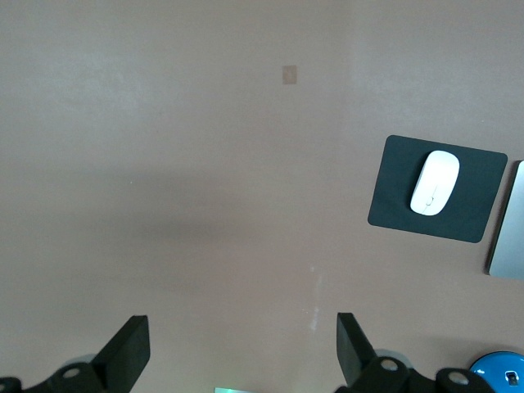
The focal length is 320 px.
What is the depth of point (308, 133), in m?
0.548
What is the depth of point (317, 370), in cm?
64.7
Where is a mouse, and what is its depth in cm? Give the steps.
Location: (435, 182)
Edges: (423, 214), (447, 152)
Span in the image = √((447 - 423)² + (214 - 152)²) = 66 px
Real span ≈ 11.0 cm
Depth = focal length × real span / span in the image = 320 × 11.0 / 66 = 53.3 cm
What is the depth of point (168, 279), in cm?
62.7
